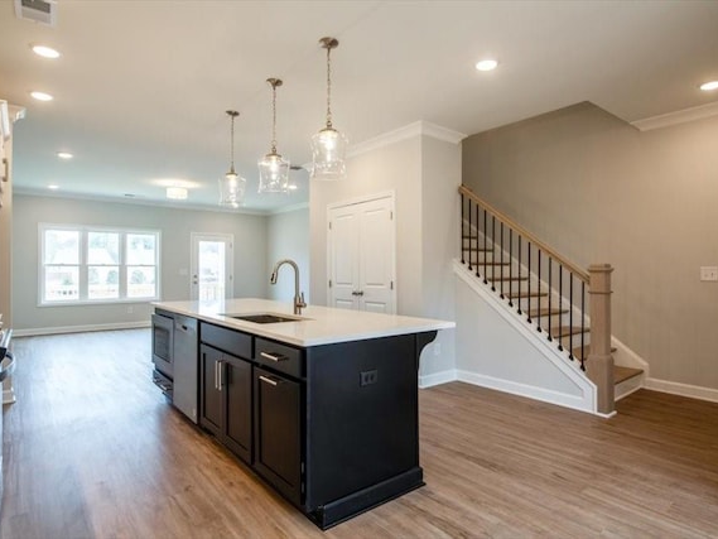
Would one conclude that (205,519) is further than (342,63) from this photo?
No

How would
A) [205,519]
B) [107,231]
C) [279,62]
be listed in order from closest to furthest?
[205,519] → [279,62] → [107,231]

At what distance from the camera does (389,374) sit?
7.47 ft

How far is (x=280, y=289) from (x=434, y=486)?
815cm

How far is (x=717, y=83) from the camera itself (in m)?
3.44

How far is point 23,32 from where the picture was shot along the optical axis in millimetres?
2700

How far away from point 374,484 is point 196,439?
4.77 feet

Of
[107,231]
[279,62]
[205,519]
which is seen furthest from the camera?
[107,231]

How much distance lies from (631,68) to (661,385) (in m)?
2.92

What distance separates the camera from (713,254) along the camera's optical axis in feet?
12.9

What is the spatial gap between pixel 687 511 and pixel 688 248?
2.78m

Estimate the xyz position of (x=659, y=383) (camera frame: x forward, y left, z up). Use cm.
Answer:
(424, -289, -109)

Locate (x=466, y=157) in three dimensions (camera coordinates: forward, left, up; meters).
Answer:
(6.07, -1.48, 1.55)

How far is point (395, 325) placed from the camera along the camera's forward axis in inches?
92.1

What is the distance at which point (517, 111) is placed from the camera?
13.1 ft

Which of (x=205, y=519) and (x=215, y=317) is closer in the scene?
(x=205, y=519)

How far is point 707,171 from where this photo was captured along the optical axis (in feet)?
13.0

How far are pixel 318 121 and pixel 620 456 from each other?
370 centimetres

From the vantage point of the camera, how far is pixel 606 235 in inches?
181

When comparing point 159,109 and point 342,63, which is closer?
point 342,63

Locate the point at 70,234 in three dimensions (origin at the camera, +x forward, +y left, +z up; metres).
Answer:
(8.19, 5.40, 0.66)

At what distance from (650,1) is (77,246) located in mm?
9087

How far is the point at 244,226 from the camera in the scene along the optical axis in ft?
33.7
